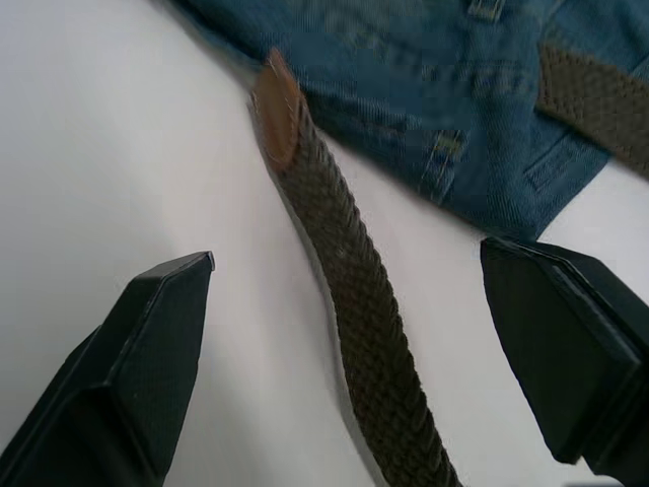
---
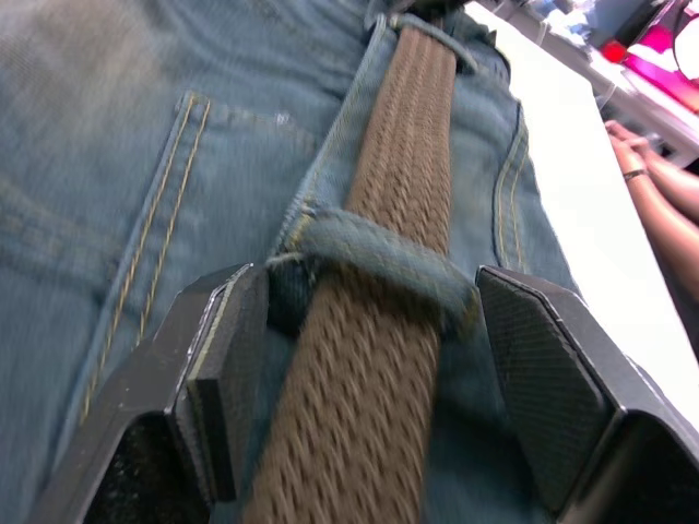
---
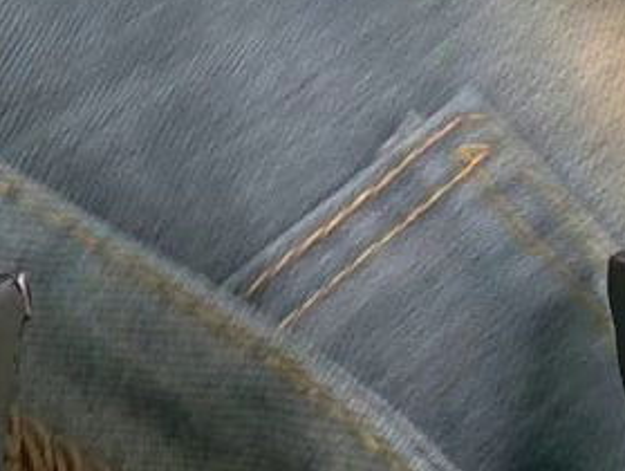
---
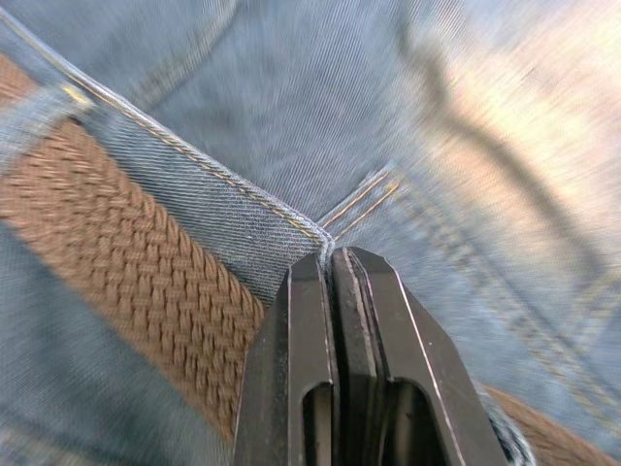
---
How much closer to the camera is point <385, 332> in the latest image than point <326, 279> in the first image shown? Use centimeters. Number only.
7.5
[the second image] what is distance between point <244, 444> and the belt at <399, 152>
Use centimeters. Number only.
10.1
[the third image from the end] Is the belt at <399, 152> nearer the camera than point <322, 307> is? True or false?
False.
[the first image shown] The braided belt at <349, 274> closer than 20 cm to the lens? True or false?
True.
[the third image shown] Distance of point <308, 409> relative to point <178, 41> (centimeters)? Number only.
5.3
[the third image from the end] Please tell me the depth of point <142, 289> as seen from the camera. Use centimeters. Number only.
9.9
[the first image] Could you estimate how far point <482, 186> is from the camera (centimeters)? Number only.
16.1
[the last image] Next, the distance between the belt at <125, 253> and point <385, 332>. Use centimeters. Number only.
7.8
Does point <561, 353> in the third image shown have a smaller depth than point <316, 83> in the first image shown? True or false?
True.
